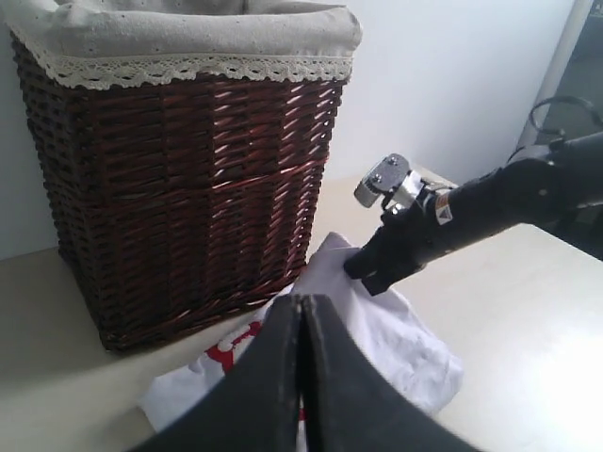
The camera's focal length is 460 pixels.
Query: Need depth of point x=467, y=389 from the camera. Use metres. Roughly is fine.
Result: 0.55 m, roughly.
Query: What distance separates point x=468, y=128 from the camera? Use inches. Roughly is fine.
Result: Its depth is about 48 in.
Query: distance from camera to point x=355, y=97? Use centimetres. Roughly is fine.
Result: Point x=355, y=97 sits about 90 cm away.
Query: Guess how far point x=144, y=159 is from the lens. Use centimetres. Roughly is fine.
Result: It's 41 cm away.
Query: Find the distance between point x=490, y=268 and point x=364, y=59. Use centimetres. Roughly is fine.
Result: Roughly 43 cm.
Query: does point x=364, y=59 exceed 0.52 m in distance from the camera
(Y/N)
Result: Y
